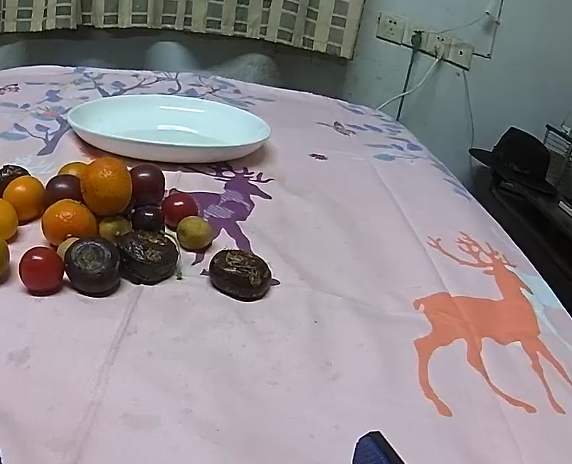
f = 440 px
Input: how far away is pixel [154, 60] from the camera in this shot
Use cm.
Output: 124.8 cm.
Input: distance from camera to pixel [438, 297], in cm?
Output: 34.8 cm from the camera.
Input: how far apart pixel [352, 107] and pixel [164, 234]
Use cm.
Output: Around 70.3 cm, point to point.
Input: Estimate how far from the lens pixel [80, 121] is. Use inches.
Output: 20.1 in, roughly.
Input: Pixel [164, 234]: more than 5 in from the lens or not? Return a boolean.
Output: true
